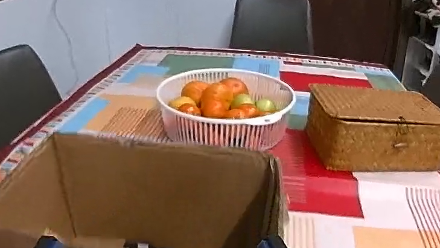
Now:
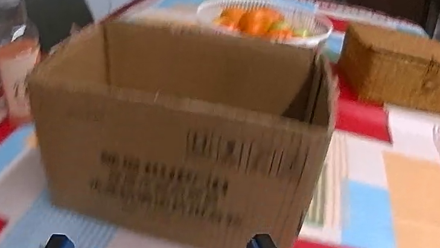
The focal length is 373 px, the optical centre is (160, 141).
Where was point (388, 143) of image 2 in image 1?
[359, 216]
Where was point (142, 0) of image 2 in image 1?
[105, 73]
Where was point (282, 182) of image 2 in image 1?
out of view
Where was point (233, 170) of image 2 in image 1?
out of view
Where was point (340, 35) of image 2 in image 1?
[306, 95]
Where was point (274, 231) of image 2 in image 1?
out of view
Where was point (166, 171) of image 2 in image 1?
out of view
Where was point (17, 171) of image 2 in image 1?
out of view
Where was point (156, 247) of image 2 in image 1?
out of view
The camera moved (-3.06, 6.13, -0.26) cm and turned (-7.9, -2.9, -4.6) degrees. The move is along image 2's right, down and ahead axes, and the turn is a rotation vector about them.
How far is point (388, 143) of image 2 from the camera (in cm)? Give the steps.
Same point in image 1: (359, 216)
Lens distortion: too large to triangulate
Depth ≈ 45.7 cm
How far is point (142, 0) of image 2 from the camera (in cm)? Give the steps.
Same point in image 1: (105, 73)
Lens distortion: too large to triangulate
Depth ≈ 100.2 cm
